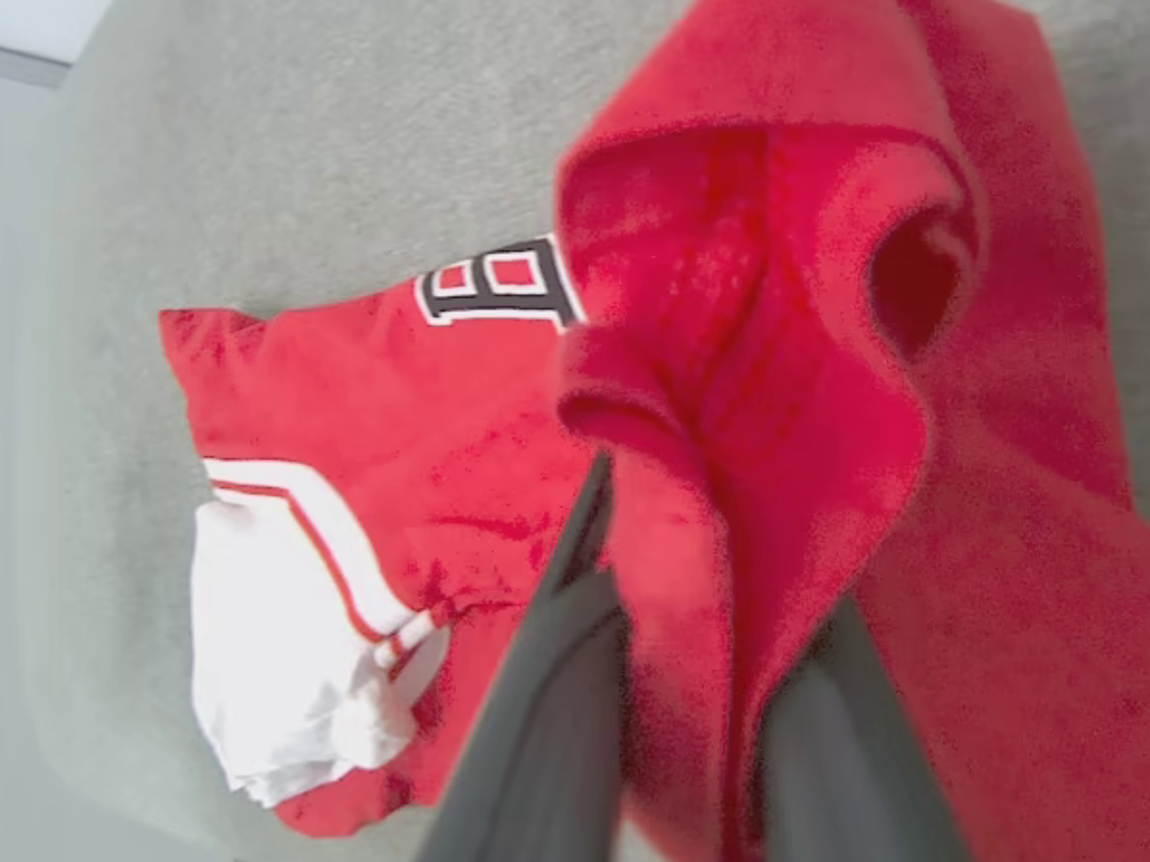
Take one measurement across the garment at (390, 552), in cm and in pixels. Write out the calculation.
True size ≈ 15.9 cm
Opposite edges: (368, 297), (412, 801)
Size in pixels = √((412 - 368)² + (801 - 297)²) = 506 px
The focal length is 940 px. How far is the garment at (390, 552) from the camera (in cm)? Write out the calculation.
Distance from the camera = focal length · true size / size in pixels = 940 · 15.9 / 506 = 29.5 cm
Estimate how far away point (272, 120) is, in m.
0.369
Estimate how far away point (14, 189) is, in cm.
96.5
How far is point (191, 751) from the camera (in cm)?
41.3
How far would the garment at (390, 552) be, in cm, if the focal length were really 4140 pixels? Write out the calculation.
Distance from the camera = focal length · true size / size in pixels = 4140 · 15.9 / 506 = 130.1 cm
